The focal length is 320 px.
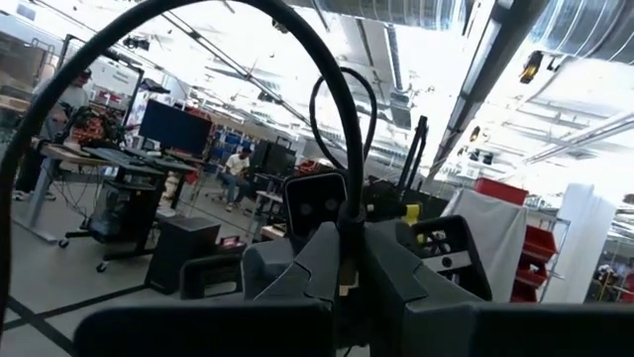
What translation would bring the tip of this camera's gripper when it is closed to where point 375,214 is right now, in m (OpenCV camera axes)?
(0.042, 0.012, 0.188)

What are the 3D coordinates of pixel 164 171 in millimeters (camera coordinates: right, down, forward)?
(-1600, -105, 3316)

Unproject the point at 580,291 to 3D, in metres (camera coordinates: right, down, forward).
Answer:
(3.061, 1.288, 3.723)

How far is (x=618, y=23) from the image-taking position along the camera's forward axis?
66.75 inches

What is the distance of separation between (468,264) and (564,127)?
15.905 feet

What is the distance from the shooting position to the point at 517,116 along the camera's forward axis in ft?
13.63

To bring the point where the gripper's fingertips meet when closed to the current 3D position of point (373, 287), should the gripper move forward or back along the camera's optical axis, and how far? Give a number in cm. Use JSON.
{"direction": "back", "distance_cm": 3.3}

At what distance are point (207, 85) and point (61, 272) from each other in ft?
11.47

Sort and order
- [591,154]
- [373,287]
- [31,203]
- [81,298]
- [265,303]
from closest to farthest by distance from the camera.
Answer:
[265,303]
[373,287]
[81,298]
[31,203]
[591,154]

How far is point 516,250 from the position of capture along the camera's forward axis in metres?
3.41

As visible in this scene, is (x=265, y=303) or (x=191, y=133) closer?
(x=265, y=303)

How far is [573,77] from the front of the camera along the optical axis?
307.9cm

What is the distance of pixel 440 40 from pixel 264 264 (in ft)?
11.24

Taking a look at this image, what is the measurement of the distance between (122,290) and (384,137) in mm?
3725

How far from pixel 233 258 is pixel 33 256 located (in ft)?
11.17

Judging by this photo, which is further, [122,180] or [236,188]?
[236,188]

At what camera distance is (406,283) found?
0.07m

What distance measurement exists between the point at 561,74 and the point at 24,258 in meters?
5.04

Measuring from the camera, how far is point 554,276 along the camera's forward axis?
3.61 meters

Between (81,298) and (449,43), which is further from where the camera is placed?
(449,43)

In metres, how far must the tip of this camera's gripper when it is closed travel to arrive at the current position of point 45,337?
2.52

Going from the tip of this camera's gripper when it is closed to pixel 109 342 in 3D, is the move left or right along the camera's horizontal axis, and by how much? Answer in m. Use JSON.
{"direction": "left", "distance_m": 0.033}

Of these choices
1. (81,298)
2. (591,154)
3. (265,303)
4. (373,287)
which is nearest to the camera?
(265,303)

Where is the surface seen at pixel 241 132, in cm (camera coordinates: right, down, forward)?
(-121.0, -75.6, 498.2)

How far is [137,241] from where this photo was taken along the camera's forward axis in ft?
10.93

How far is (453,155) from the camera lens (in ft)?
16.19

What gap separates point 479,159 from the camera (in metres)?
4.85
